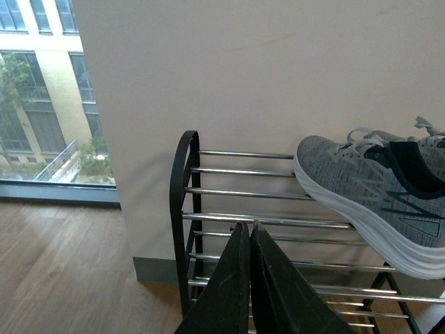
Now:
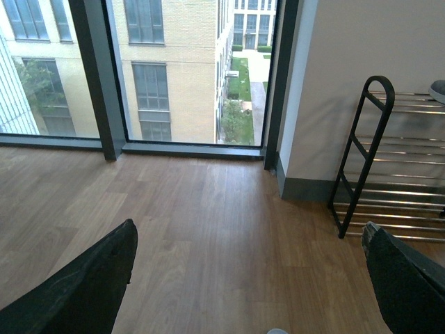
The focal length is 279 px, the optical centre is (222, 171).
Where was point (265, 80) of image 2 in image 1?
hidden
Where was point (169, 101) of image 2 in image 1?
hidden
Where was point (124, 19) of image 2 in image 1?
hidden
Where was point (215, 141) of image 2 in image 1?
hidden
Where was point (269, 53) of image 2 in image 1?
hidden
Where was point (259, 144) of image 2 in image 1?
hidden
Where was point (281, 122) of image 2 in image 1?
hidden
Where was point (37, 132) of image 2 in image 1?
hidden
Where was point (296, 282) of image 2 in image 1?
hidden
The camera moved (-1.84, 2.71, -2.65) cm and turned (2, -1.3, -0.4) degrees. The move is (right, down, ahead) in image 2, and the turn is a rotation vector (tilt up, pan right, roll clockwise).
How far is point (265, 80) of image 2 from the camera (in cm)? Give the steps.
Same point in image 1: hidden, so can't triangulate
Depth by eye: about 116.1 cm
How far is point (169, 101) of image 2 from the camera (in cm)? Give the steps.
Same point in image 1: hidden, so can't triangulate
Depth by eye: about 125.4 cm
